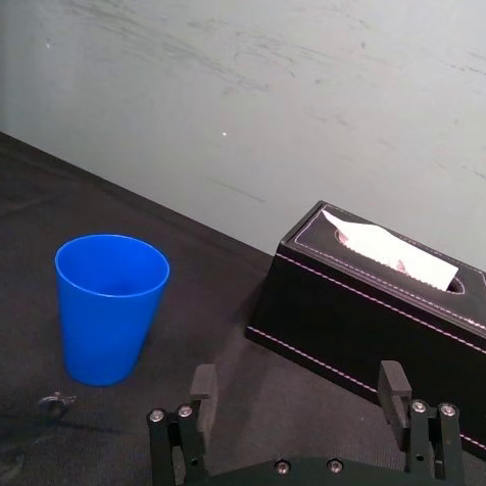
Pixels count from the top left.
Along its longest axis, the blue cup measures 95 mm.
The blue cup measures 53 mm across.
